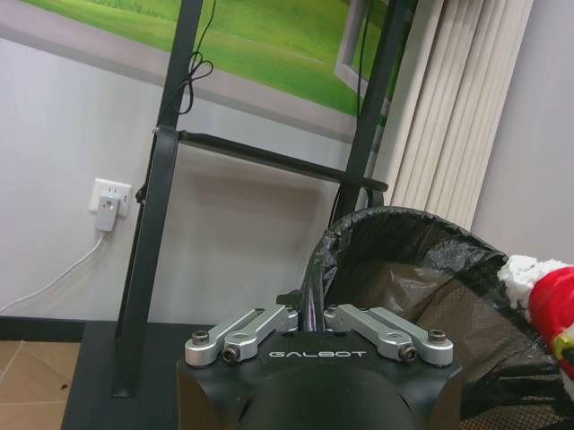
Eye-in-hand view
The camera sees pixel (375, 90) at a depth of 97.2cm.
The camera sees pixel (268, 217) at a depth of 106.0cm.
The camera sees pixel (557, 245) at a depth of 96.0cm.
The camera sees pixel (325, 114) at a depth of 106.0cm.
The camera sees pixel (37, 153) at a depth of 81.7cm.
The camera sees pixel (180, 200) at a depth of 95.8cm.
